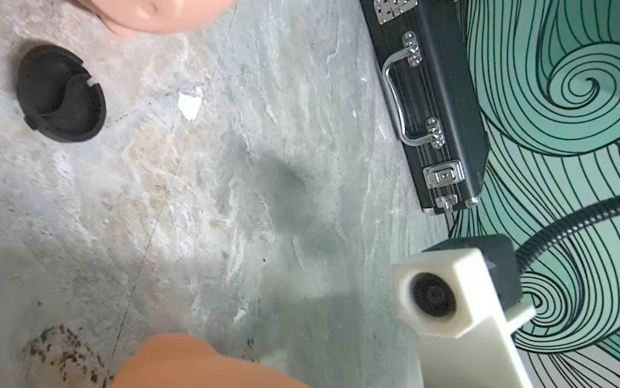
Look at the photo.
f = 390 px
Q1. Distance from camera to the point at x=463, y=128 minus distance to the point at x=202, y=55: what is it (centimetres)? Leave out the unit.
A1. 31.6

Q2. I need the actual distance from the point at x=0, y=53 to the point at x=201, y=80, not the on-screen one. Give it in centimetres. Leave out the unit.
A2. 10.9

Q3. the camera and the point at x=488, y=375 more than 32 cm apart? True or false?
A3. false

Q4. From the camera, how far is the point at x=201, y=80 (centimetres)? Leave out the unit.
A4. 22.2

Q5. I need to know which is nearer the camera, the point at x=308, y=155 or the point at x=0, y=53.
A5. point at x=0, y=53

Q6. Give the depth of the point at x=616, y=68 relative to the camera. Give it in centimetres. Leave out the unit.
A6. 69.9

